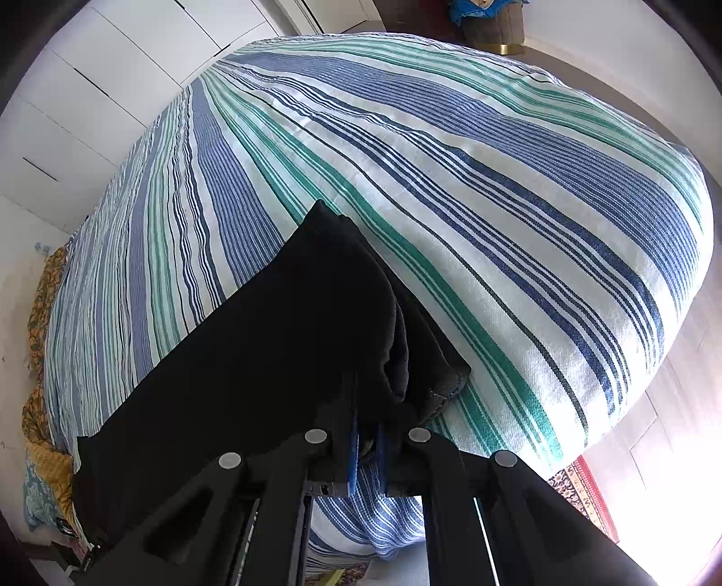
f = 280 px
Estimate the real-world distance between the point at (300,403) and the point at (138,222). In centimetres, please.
50.0
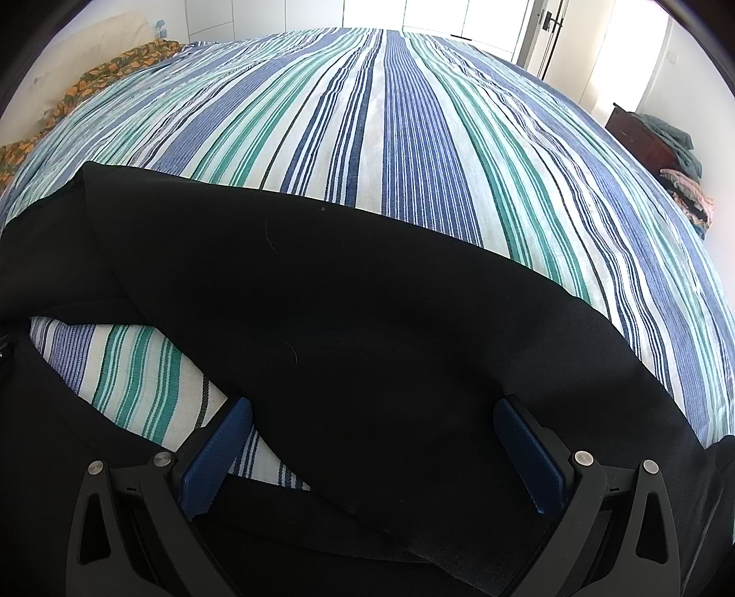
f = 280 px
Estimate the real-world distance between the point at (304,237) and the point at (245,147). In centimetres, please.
12.0
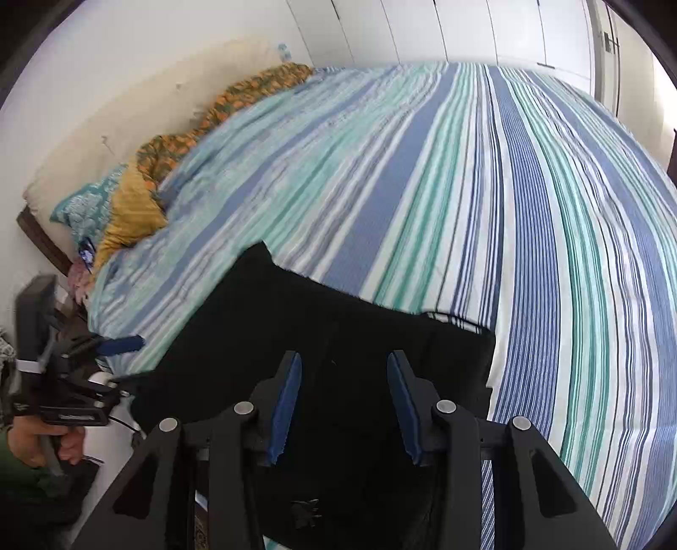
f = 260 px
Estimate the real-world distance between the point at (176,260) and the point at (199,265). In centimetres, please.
9.0
